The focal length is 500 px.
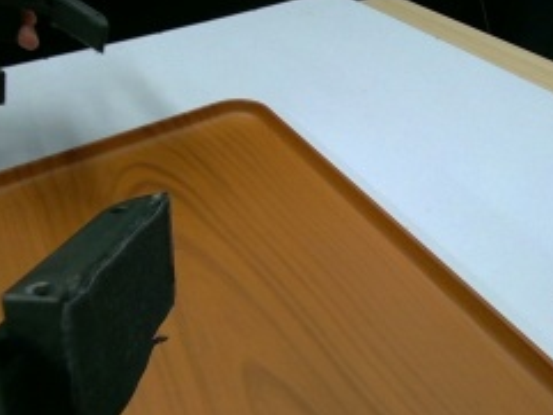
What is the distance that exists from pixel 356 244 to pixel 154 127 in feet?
0.657

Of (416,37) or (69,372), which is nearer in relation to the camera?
(69,372)

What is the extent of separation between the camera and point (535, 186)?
1.074 feet

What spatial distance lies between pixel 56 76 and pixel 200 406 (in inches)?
15.51

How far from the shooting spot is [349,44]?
516mm

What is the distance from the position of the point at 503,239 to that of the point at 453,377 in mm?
104

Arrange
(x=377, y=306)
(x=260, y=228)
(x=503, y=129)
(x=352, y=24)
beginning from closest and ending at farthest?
(x=377, y=306)
(x=260, y=228)
(x=503, y=129)
(x=352, y=24)

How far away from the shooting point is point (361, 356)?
9.65 inches

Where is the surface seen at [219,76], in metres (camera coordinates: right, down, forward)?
(-0.055, -0.127, 0.484)

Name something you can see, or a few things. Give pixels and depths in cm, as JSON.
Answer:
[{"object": "white table cover", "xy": [432, 124], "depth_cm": 39.5}]

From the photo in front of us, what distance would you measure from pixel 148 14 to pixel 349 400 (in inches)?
35.36

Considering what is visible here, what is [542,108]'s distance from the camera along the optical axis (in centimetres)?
39.6

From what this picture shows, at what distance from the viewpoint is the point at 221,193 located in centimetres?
34.7

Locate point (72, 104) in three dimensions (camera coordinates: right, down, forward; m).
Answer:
(-0.184, -0.094, 0.464)

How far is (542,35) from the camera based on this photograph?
1335 millimetres

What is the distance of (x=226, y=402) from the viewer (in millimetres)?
236

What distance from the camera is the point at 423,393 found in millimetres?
228

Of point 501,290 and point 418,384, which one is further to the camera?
point 501,290
